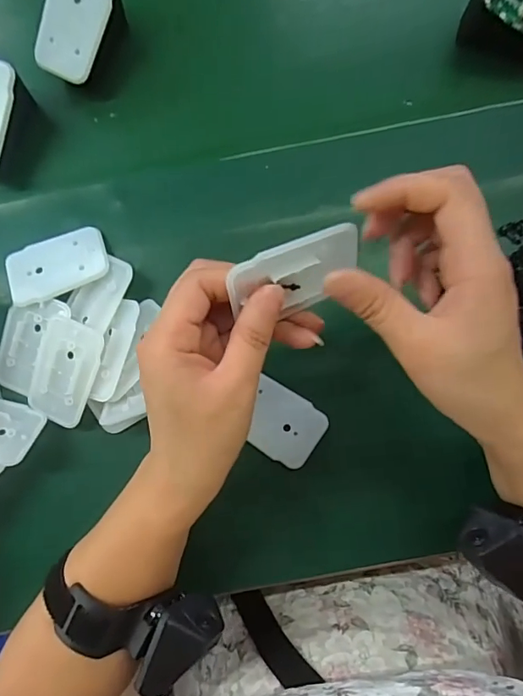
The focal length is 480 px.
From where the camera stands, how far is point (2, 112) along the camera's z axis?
1.080 feet

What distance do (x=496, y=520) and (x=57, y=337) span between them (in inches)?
11.40

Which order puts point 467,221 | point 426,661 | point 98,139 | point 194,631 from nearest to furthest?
point 467,221 → point 194,631 → point 426,661 → point 98,139

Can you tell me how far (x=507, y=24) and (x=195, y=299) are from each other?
11.19 inches

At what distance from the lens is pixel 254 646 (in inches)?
13.29

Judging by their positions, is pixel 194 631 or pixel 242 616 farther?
pixel 242 616

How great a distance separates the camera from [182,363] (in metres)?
0.223

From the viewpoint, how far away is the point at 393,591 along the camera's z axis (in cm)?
35.4

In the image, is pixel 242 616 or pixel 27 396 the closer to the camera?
pixel 27 396

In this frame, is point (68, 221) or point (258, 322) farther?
point (68, 221)

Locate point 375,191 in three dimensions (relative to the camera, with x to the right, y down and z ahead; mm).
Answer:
(52, -70, 227)

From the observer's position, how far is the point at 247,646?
13.43 inches

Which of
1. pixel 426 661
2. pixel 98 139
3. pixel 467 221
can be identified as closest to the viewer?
pixel 467 221

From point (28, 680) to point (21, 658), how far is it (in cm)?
1.2

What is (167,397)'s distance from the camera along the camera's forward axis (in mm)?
221

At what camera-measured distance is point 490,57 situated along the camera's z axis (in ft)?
1.212

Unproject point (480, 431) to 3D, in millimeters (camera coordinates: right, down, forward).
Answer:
(107, 42, 232)

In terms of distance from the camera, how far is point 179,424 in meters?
0.219

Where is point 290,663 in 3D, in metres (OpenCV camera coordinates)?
(0.020, 0.221, 0.314)

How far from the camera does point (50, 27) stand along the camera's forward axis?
1.113 ft

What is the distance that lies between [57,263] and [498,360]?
277 mm

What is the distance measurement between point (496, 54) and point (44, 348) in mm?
379

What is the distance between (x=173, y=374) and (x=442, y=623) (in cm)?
28.2
